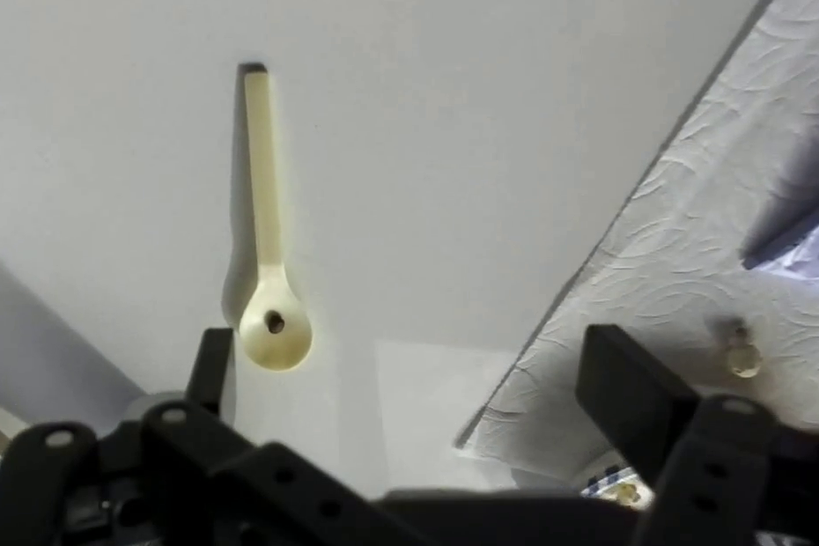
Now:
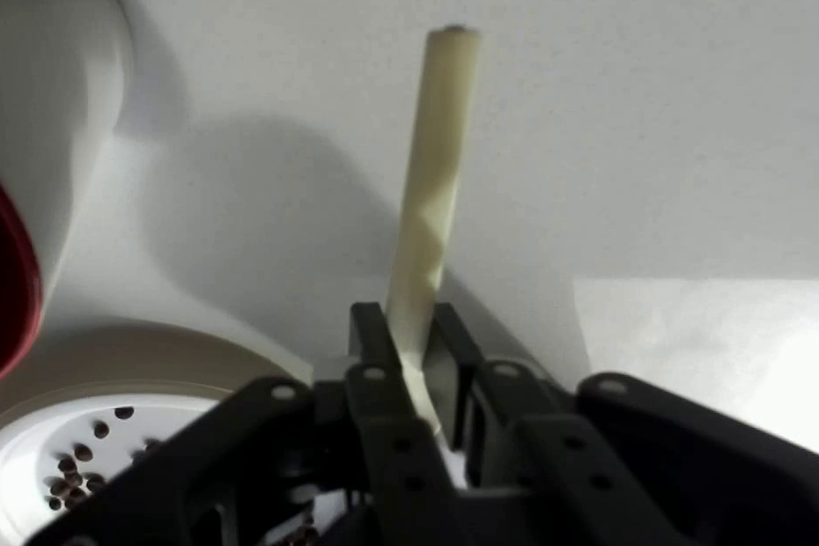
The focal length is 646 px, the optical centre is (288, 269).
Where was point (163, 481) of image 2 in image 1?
on the gripper
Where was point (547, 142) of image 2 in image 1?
[127, 252]
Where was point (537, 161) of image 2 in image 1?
[124, 265]
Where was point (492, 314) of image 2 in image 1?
[124, 374]
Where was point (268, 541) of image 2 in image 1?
on the gripper
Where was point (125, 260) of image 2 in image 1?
out of view
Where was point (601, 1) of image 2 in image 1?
[135, 164]
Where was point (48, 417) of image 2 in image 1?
out of view
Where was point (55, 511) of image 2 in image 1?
out of view
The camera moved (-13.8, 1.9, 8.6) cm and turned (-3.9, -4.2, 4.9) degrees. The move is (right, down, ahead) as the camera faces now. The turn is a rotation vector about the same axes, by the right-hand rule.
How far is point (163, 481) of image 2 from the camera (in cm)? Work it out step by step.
In image 1: it moves with the camera, so can't triangulate
Depth by eye ≈ 9.7 cm
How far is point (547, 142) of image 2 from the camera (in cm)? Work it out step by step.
In image 1: (127, 252)
Lens distortion: small
Corrected for the turn = (127, 252) rotated by (3.9, 4.2, -4.9) degrees = (173, 220)
Disparity in x = 173 - 547 = -374 px
Pixels from centre = 173 - 288 = -115 px
Depth = (focal length · move right - pixels from centre · move ahead) / disparity = (646 · (-13.8) - (-115) · 8.6) / (-374) = (-8914.8 - (-989)) / (-374) = -7925.8 / (-374) = 21.2 cm
